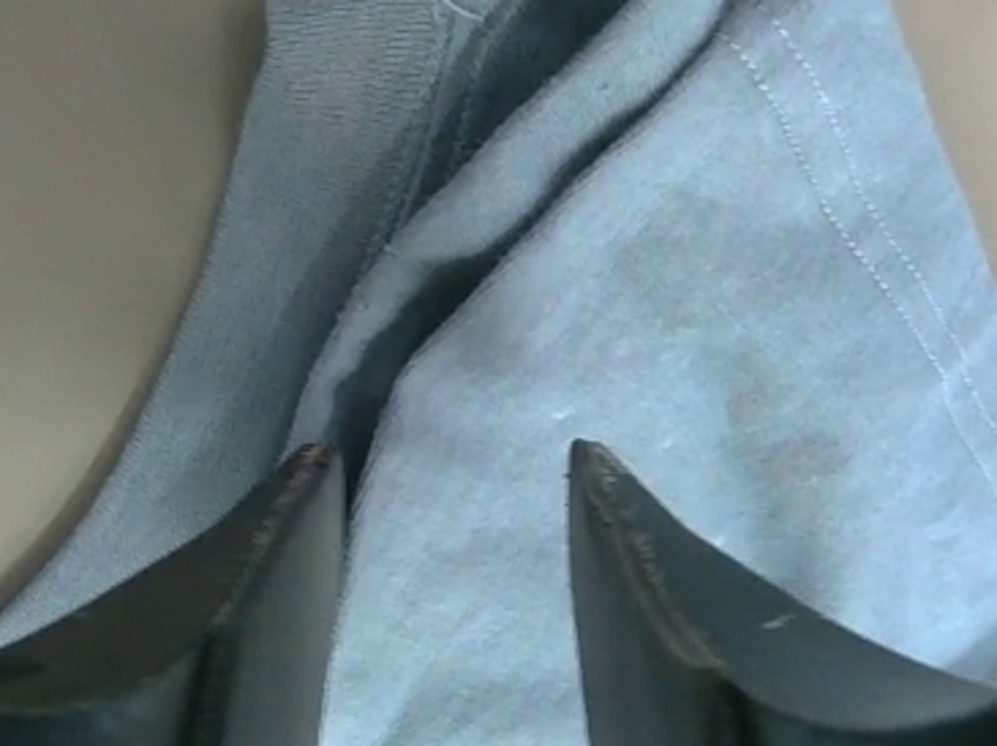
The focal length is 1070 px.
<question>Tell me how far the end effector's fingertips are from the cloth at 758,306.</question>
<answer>About 60 mm</answer>
